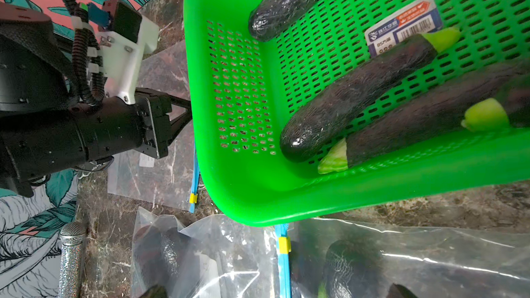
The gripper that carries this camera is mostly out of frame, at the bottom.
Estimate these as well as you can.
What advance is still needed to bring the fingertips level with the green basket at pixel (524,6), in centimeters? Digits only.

12.7

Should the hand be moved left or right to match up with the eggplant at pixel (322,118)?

right

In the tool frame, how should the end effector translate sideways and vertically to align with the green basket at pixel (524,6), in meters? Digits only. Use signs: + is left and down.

[-0.172, -0.109]

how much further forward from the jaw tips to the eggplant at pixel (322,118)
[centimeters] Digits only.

13.1

